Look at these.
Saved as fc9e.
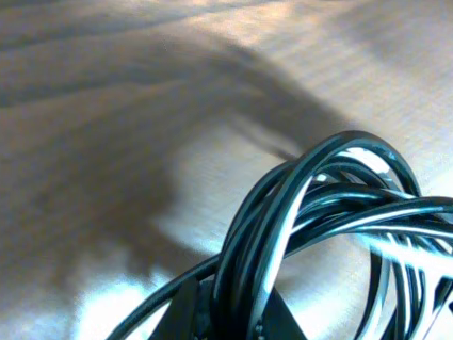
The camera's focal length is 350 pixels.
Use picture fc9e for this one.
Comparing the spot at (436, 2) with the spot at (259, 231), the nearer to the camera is the spot at (259, 231).
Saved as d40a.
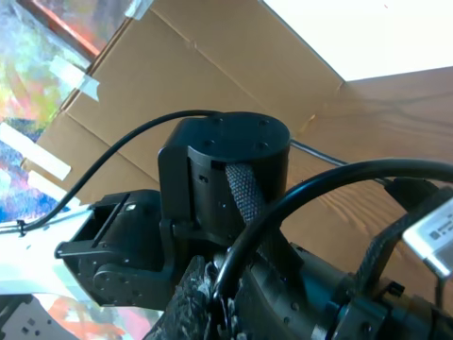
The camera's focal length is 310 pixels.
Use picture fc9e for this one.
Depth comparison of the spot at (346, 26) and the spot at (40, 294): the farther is the spot at (346, 26).
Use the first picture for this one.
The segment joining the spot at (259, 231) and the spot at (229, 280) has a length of 0.5 in.
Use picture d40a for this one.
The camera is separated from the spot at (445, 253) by 5.4 in.
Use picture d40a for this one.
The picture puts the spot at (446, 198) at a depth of 5.6 in.
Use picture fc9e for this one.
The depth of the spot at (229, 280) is 3.1 in.
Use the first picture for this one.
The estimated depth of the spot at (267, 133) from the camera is 5.7 in.
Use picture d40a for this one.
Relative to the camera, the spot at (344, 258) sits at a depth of 19.1 in.
